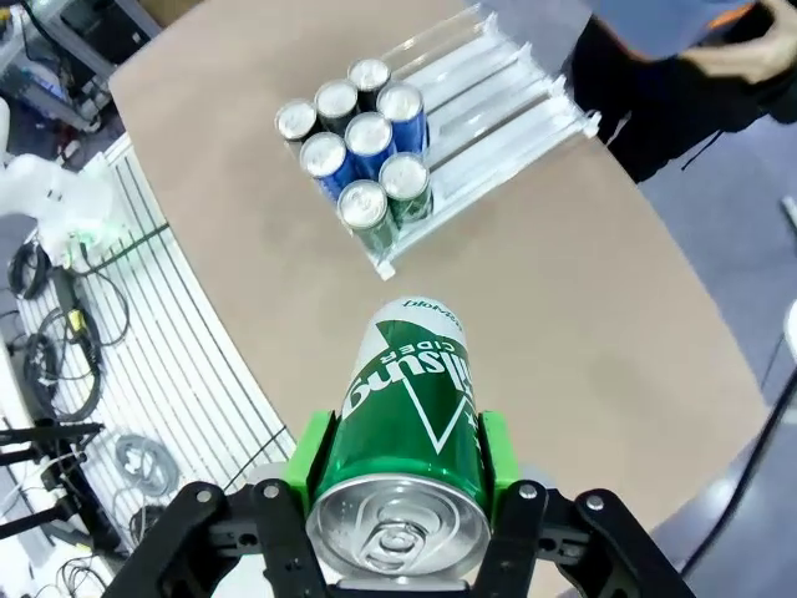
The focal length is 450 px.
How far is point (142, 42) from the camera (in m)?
1.44
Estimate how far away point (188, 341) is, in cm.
75.2
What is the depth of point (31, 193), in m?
0.58
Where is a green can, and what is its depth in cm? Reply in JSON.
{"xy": [402, 175], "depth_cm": 45.0}
